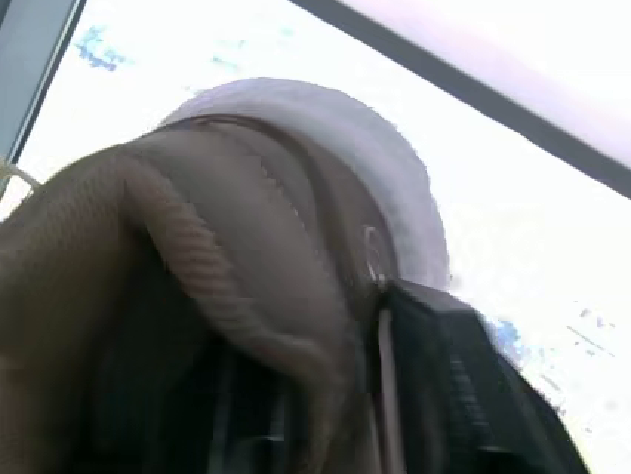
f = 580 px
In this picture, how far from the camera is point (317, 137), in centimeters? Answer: 11.2 centimeters from the camera.
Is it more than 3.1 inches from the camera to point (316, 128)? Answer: yes
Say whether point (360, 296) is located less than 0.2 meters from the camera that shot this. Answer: yes
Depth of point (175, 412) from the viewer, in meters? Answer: About 0.058 meters from the camera.
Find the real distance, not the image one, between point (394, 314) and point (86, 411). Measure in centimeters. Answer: It's about 5.0 centimeters.
